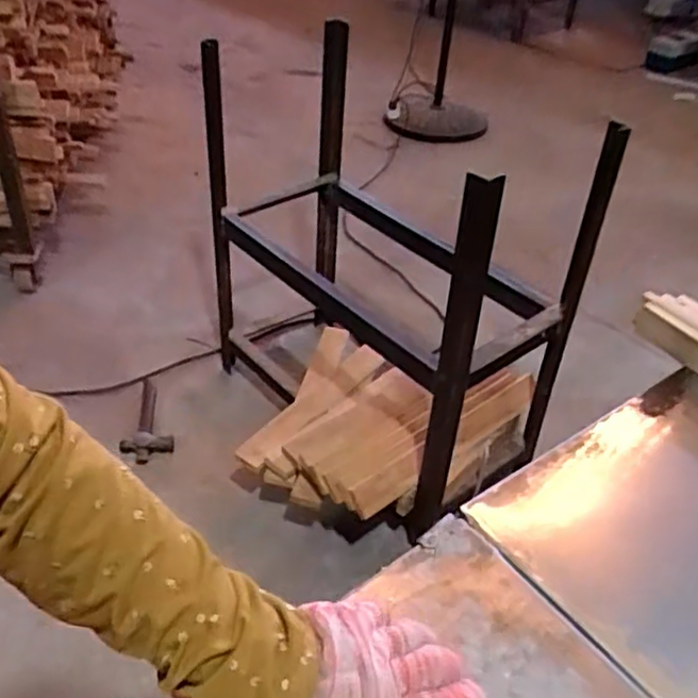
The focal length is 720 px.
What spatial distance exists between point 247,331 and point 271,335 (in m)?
0.185

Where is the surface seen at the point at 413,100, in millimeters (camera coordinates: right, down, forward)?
(243, -937, 2708)

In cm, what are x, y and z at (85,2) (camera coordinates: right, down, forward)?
(-92.4, -121.5, 251.7)

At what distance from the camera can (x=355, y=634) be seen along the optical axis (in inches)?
17.10

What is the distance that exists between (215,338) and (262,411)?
0.769 feet

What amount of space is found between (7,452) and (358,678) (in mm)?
230

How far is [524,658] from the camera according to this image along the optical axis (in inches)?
19.63

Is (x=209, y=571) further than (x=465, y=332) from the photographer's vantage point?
No

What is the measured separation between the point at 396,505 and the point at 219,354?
674mm

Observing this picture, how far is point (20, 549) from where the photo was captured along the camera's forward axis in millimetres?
346

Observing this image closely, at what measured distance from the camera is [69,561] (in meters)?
0.350

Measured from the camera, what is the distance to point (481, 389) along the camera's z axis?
1.399 m

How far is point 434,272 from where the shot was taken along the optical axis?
2.130m

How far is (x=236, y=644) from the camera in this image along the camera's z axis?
0.372 m

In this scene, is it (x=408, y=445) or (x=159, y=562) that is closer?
(x=159, y=562)

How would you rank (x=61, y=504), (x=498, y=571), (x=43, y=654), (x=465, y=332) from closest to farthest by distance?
(x=61, y=504), (x=498, y=571), (x=465, y=332), (x=43, y=654)

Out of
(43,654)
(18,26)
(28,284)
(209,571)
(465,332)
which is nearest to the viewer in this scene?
(209,571)

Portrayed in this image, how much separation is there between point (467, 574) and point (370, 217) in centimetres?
120.3

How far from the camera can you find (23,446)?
33.5 centimetres

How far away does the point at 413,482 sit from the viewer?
1299mm

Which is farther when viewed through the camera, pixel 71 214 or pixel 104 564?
pixel 71 214

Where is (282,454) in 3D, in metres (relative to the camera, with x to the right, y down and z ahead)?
(-0.129, 0.205, 1.390)

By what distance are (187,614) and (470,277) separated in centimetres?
83.1
